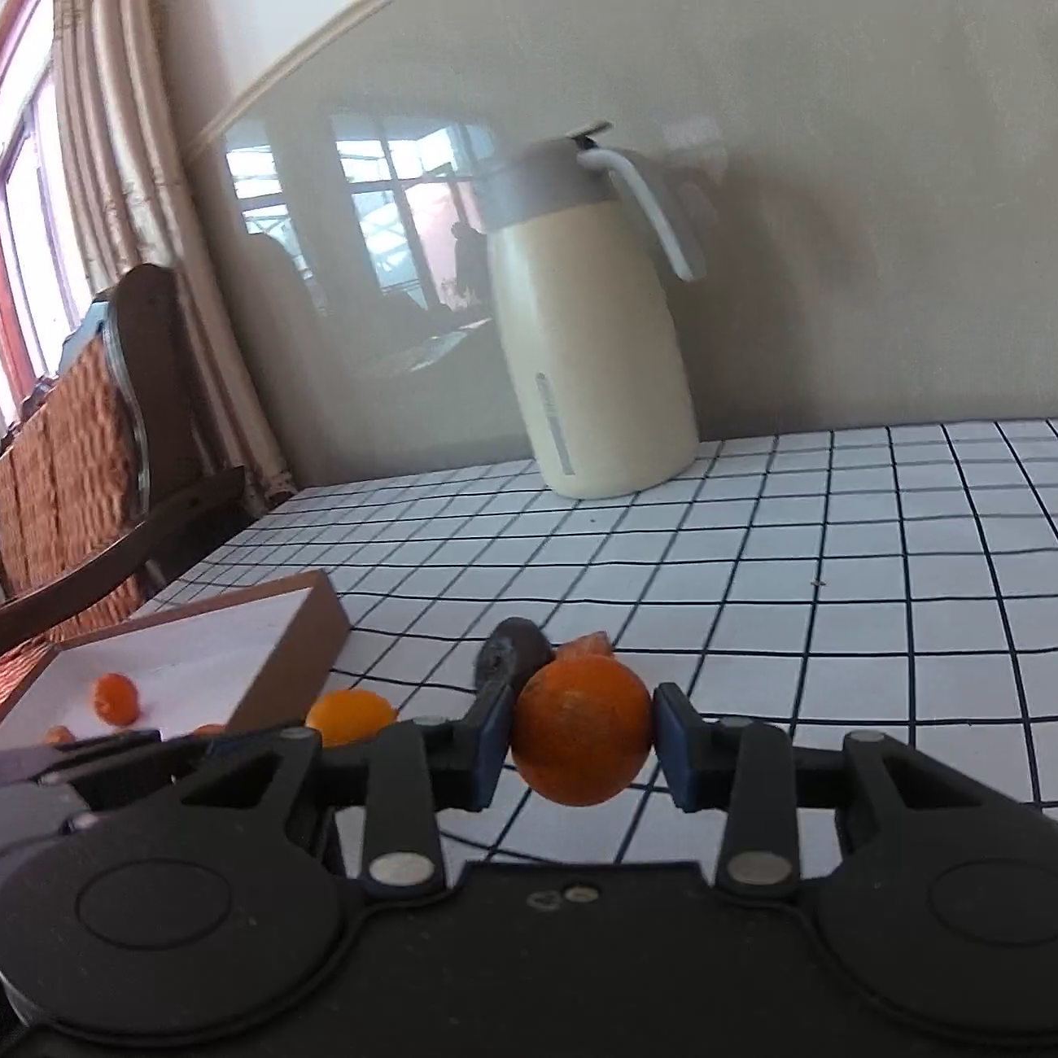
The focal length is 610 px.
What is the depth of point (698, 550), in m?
0.36
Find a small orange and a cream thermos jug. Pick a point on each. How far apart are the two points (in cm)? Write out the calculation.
Small orange: pixel (581, 721), depth ≈ 12.1 cm
Cream thermos jug: pixel (586, 328), depth ≈ 40.4 cm
Difference across the image ≈ 19.2 cm
Depth difference = 40.4 - 12.1 = 28.3 cm
Total distance = sqrt(difference across the image^2 + depth difference^2) = sqrt(19.2^2 + 28.3^2) = 34.2 cm
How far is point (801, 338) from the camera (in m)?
0.47
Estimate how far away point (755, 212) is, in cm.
43.1
